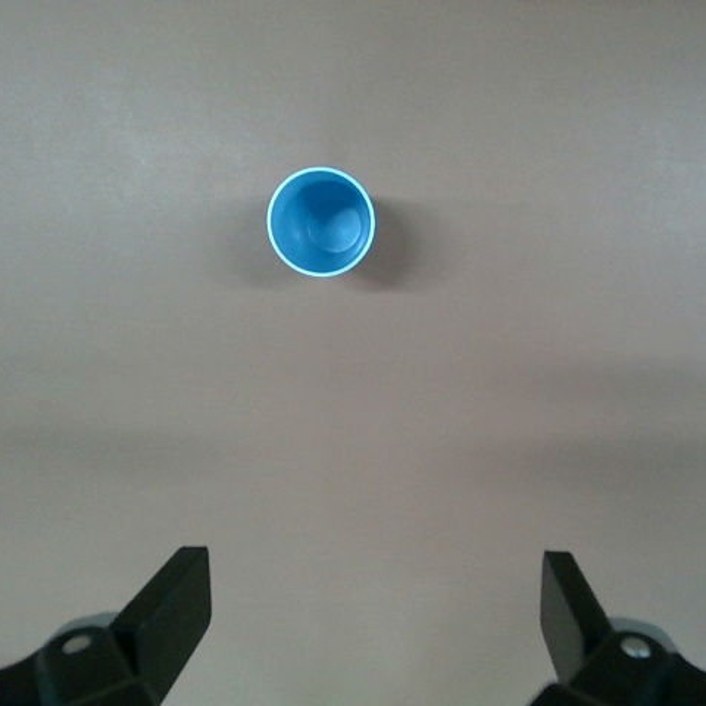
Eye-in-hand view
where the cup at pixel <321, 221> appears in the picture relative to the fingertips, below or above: above
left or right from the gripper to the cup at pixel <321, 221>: left
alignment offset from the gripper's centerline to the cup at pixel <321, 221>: 0.074 meters to the left; 0.140 meters up
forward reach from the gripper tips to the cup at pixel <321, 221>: 0.376 meters
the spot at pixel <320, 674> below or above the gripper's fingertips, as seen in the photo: below
